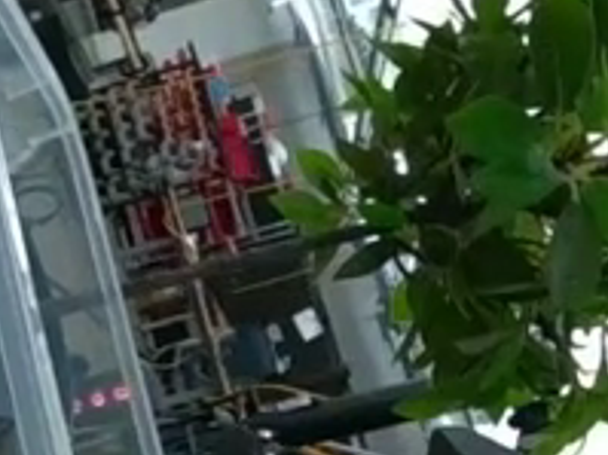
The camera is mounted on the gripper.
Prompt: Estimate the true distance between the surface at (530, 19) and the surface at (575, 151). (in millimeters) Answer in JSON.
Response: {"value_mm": 80}

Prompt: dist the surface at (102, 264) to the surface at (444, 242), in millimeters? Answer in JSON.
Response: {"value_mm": 170}

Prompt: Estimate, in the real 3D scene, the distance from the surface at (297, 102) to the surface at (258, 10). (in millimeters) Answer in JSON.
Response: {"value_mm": 468}

